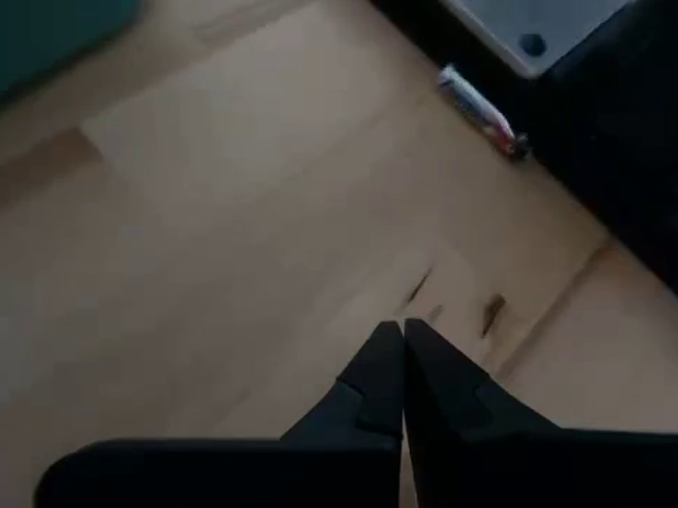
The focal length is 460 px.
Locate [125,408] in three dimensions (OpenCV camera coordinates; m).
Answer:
(-0.052, 0.038, 0.113)

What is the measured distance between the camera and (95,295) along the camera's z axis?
12.2 centimetres

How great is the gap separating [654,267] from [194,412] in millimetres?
156

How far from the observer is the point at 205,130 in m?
0.14

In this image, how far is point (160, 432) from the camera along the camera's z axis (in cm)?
11.3

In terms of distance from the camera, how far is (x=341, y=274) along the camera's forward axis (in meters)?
0.14

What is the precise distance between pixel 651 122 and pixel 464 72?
65 millimetres

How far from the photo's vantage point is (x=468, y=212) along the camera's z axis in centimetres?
15.2

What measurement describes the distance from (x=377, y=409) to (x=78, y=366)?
0.287ft

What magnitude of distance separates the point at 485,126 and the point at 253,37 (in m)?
0.09

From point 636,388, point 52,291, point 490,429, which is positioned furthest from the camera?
point 636,388

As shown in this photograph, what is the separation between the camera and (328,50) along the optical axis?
0.17m

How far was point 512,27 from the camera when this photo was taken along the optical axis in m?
0.15

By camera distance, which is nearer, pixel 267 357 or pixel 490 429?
pixel 490 429

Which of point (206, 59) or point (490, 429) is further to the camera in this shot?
point (206, 59)

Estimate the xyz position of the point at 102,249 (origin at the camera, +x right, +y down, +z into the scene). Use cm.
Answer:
(-6.4, -0.1, 12.6)

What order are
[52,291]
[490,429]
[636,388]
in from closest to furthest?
[490,429], [52,291], [636,388]

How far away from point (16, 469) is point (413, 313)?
0.10m

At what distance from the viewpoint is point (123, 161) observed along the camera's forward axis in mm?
136

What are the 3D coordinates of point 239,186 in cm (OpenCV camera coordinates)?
(-3.0, -2.0, 14.0)

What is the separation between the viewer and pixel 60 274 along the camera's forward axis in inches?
4.79

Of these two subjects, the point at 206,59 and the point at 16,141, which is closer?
the point at 16,141

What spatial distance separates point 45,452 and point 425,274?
10.8cm
